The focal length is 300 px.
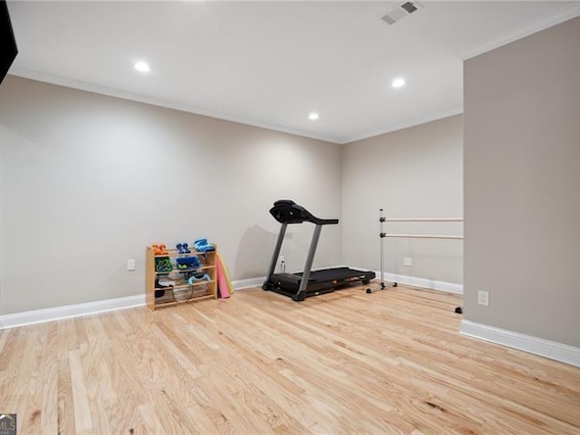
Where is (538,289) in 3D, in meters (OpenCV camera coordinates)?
(1.90, 0.55, 2.33)

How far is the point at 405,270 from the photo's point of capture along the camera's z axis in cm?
474

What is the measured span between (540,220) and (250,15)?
267 centimetres

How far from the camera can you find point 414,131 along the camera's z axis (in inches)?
185

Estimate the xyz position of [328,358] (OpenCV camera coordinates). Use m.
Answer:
(0.28, 1.05, 2.20)

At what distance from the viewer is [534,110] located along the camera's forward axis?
2.36 metres

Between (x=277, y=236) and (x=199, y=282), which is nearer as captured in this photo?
(x=199, y=282)

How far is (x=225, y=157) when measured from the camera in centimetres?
427

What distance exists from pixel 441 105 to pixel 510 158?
1.91 m

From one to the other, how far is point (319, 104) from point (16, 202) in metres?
3.54

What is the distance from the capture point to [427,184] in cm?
453

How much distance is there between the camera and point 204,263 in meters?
3.91

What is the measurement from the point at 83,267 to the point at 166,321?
3.73 feet

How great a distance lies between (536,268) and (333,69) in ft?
8.12

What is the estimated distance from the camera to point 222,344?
241 cm

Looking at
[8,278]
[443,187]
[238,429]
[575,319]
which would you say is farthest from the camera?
[443,187]

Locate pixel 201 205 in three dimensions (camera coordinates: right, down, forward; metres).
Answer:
(-1.22, -0.16, 4.04)

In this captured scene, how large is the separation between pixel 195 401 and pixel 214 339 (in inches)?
34.1

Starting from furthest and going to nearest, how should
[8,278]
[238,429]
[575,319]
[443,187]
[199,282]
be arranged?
[443,187] → [199,282] → [8,278] → [575,319] → [238,429]

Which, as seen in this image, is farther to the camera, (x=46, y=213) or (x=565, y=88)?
(x=46, y=213)

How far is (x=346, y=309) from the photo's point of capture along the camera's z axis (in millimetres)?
3396

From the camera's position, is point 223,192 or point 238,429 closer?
point 238,429

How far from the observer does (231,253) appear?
14.1ft
